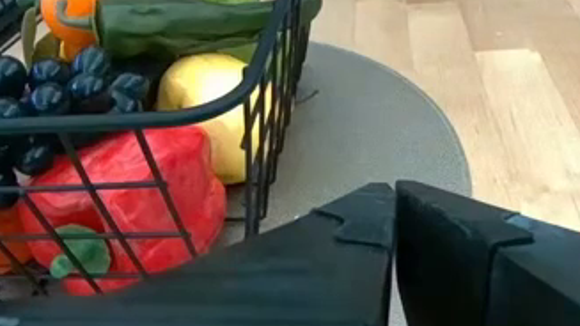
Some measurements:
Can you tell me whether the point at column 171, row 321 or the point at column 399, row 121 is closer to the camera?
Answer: point at column 171, row 321
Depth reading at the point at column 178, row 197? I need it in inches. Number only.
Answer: 10.8
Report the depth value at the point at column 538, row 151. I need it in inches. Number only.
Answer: 13.0
